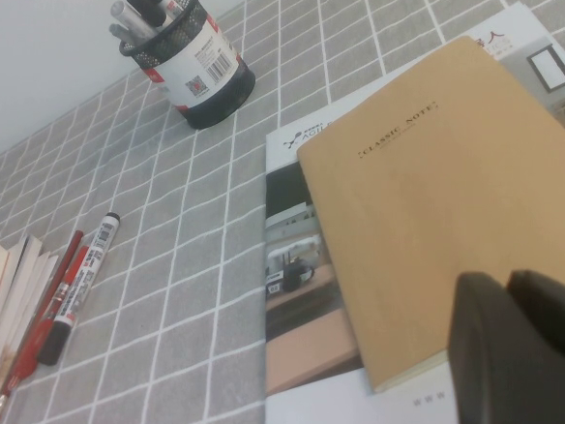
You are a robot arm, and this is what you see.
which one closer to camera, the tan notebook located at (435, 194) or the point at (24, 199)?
The tan notebook located at (435, 194).
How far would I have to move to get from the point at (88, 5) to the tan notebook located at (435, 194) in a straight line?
About 56.1 centimeters.
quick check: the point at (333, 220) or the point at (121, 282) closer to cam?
The point at (333, 220).
